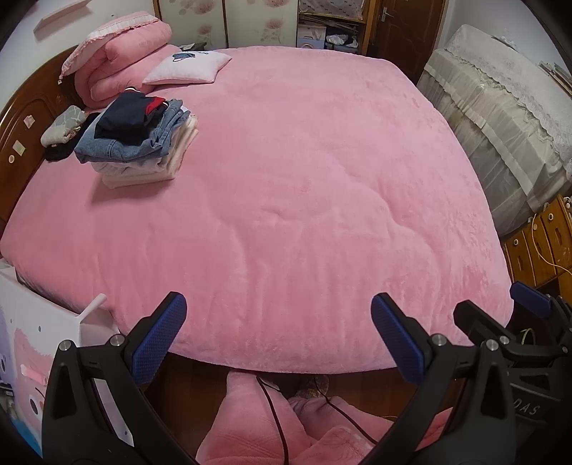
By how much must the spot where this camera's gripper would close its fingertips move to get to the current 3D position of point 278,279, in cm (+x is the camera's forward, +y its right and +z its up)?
(34.9, -0.5, -7.4)

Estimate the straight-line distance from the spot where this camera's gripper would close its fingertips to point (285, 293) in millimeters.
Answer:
350

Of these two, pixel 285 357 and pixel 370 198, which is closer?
pixel 285 357

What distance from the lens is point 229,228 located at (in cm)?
53.9

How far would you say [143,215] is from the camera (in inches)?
21.87

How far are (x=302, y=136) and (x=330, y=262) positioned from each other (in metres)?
0.447

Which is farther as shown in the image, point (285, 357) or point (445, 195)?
point (445, 195)

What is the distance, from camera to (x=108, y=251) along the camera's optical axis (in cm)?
49.8

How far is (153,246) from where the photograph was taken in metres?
0.512

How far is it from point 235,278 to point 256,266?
0.054 meters

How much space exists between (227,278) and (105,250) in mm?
403

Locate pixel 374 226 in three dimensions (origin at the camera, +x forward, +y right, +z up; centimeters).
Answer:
(54.5, 24.6, 1.0)

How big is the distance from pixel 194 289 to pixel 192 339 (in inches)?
4.56

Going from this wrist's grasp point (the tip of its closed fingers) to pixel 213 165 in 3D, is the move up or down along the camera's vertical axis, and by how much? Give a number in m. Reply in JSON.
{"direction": "up", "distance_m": 0.232}

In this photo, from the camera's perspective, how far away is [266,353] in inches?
16.20

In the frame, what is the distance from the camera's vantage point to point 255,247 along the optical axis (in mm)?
514

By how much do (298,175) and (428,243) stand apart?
42.0 centimetres

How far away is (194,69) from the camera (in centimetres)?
95.8

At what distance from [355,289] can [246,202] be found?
349 millimetres

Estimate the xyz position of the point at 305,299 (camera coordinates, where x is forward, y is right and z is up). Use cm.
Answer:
(45.9, 5.4, -14.9)

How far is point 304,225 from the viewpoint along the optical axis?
21.44 inches

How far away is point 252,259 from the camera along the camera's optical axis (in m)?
0.500

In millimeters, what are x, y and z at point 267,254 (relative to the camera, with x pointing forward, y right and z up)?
(505, -32, -57)

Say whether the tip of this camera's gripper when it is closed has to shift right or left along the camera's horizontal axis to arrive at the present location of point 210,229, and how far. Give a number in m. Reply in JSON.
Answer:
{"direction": "left", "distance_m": 0.177}
